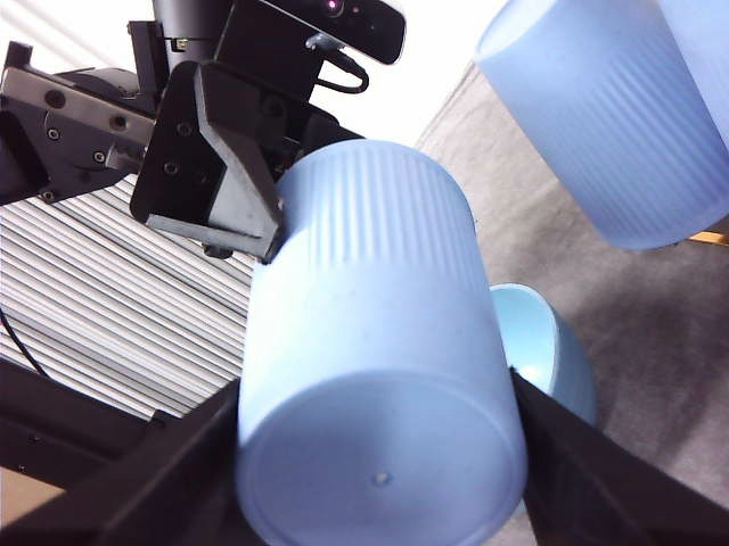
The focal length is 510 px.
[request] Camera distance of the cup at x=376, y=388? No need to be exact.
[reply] 9 centimeters
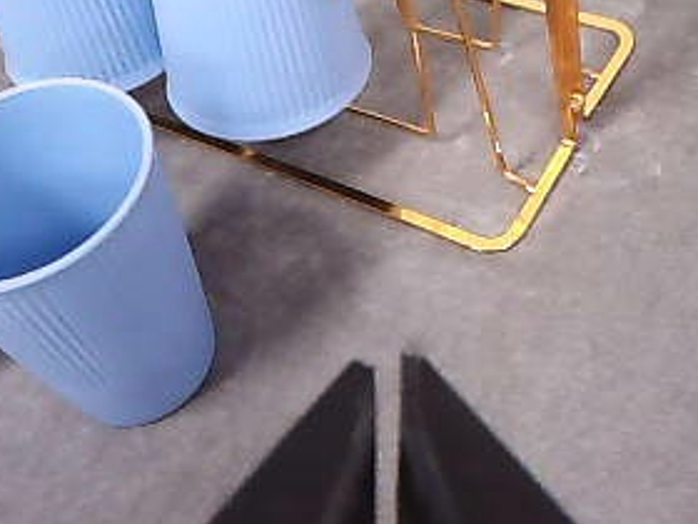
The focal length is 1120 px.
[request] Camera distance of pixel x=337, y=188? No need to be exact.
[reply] 45 centimeters
